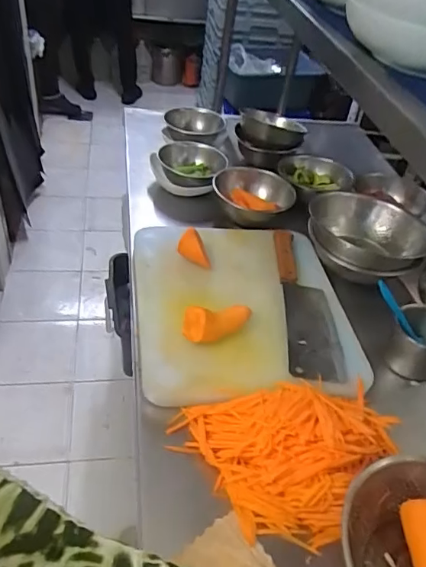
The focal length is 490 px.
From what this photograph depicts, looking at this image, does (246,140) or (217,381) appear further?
(246,140)

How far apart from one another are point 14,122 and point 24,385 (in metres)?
1.368

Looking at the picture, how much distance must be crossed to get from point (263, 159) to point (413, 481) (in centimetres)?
79.4

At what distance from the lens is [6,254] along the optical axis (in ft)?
6.337

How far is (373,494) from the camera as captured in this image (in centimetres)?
58.8

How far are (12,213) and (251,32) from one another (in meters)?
1.483

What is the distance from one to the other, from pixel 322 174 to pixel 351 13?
1.899ft

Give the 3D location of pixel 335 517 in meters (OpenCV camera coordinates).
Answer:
(0.145, 0.278, 0.573)

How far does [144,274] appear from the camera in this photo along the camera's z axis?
2.801ft

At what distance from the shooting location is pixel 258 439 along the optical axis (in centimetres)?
60.2

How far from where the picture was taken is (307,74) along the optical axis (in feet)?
7.125

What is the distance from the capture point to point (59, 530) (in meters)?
0.383

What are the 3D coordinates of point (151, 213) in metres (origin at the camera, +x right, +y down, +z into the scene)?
(-0.129, -0.146, 1.040)

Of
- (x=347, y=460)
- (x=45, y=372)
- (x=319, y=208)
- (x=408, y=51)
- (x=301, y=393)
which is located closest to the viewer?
(x=408, y=51)

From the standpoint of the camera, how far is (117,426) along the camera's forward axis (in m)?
1.523

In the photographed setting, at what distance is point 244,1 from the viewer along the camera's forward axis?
7.231 ft

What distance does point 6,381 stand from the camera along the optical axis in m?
1.633

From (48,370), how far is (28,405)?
0.450 feet

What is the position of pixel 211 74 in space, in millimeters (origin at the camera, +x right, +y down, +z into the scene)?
(-7, -1108, 2678)

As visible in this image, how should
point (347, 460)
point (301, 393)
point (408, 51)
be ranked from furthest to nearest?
point (301, 393), point (347, 460), point (408, 51)

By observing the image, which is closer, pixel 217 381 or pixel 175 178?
pixel 217 381

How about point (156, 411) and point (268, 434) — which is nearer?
point (268, 434)

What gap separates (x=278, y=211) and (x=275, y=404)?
458mm
